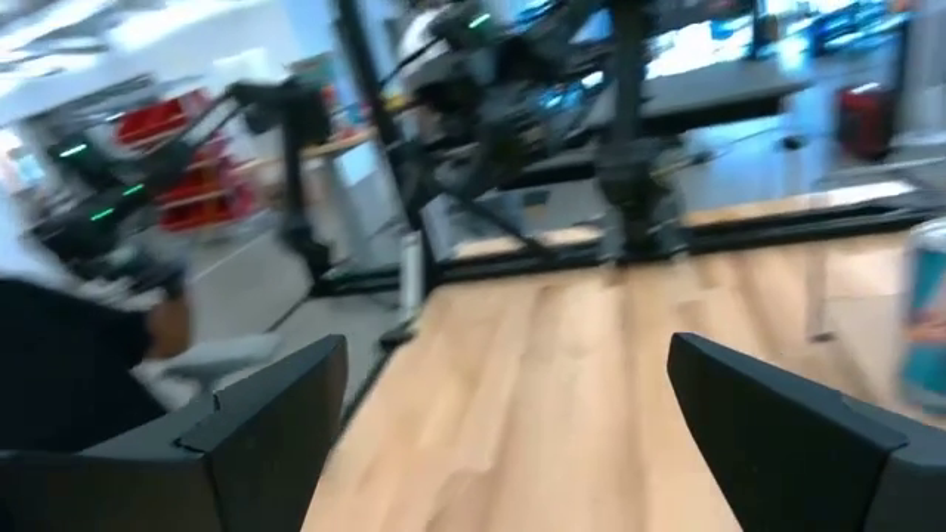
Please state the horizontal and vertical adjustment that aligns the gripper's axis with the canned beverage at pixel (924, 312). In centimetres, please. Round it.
30 centimetres right / 9 centimetres down
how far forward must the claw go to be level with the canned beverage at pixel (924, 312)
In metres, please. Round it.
0.20 metres
